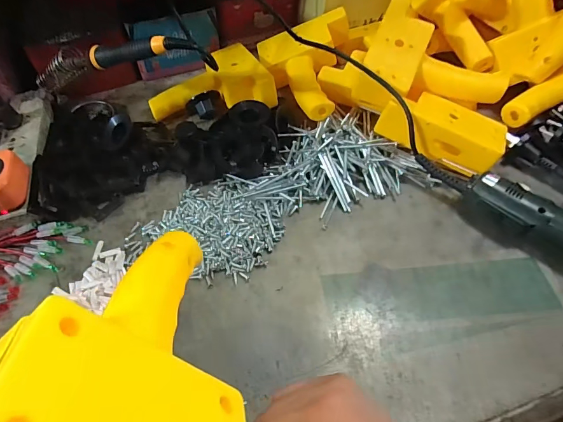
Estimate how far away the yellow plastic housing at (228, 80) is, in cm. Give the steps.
Edges: (148, 101), (276, 85)
Actual span ≈ 17.4 cm
Span in pixels = √((276 - 148)² + (101 - 85)²) = 129 px
Focal length ≈ 360 px
Distance = focal length × actual span / span in pixels = 360 × 17.4 / 129 = 48.6 cm
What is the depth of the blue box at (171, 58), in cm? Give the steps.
Edges: (129, 36), (214, 21)
Actual span ≈ 12.6 cm
Span in pixels = √((214 - 129)² + (36 - 21)²) = 86 px
Distance = focal length × actual span / span in pixels = 360 × 12.6 / 86 = 52.7 cm
